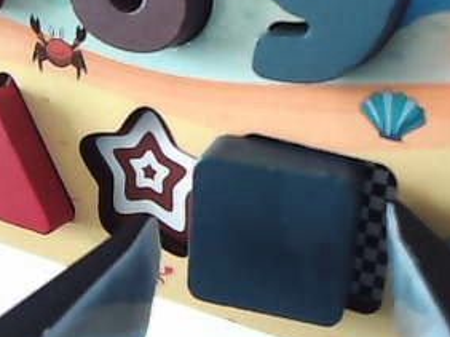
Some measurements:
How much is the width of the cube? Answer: 3 cm
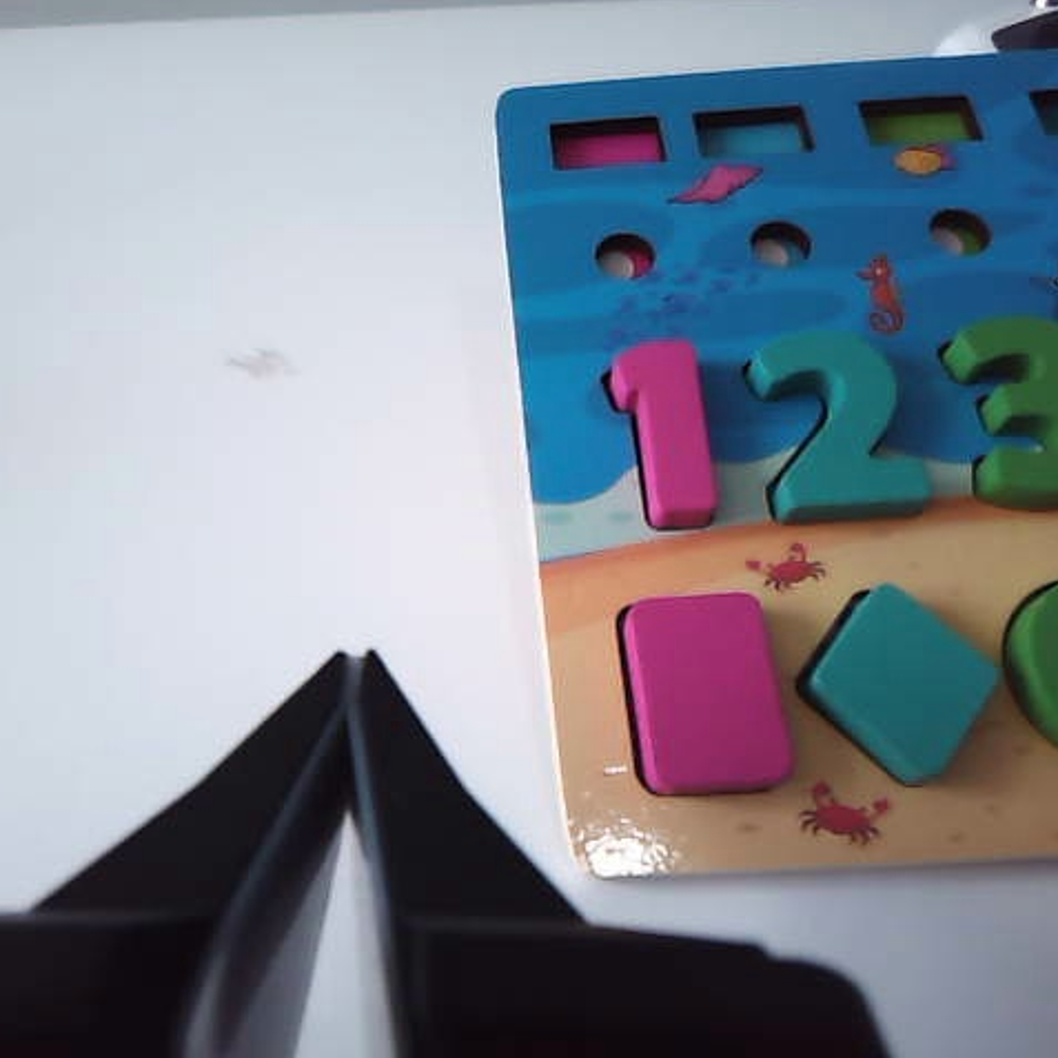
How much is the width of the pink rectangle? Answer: 3 cm
